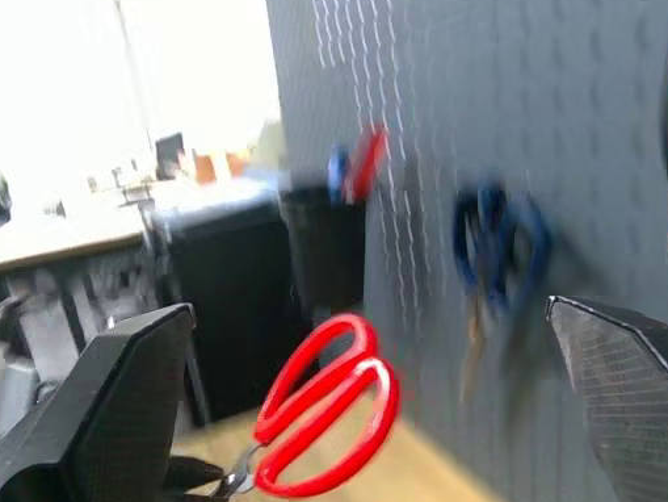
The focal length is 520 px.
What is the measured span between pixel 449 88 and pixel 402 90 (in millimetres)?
74

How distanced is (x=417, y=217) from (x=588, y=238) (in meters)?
0.18

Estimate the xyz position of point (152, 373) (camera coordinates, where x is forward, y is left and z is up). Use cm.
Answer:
(8.2, 2.9, -2.0)

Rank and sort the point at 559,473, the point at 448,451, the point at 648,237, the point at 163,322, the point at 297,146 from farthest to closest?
the point at 297,146, the point at 448,451, the point at 559,473, the point at 648,237, the point at 163,322

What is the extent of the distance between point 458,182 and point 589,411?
0.32 metres

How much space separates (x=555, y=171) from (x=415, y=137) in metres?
0.16

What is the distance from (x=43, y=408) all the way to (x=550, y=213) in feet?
1.01

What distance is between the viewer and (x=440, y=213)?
16.91 inches

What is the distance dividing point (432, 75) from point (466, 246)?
0.460ft

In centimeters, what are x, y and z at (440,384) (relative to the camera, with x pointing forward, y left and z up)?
(48.9, -10.2, -12.8)

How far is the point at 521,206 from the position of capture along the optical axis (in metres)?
0.34

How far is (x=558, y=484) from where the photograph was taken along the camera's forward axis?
14.36 inches

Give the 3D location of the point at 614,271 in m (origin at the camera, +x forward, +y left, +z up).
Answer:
(0.282, -0.154, -0.011)

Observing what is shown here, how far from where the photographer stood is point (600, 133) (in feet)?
0.92

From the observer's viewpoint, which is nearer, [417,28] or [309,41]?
[417,28]

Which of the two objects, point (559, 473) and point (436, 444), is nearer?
point (559, 473)

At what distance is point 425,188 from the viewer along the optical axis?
1.450ft

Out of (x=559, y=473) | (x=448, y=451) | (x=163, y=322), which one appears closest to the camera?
(x=163, y=322)

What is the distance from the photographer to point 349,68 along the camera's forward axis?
1.775ft

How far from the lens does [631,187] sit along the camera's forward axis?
0.873 feet

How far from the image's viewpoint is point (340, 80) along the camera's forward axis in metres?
0.56

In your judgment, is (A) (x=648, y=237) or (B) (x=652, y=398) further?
(A) (x=648, y=237)

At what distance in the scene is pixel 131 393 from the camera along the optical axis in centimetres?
7.4
